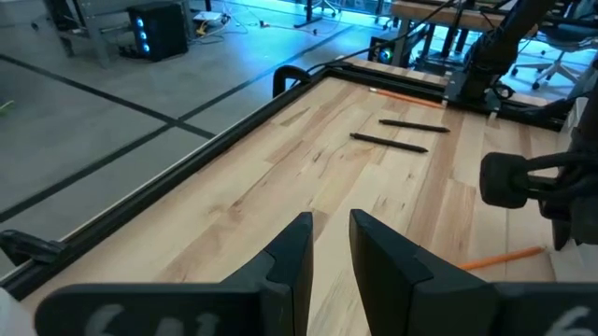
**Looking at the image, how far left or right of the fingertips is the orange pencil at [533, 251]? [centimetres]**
Right: 28.6cm

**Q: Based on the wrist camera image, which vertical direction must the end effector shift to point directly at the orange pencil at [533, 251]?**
Down

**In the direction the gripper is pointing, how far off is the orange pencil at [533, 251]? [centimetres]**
~23.2cm

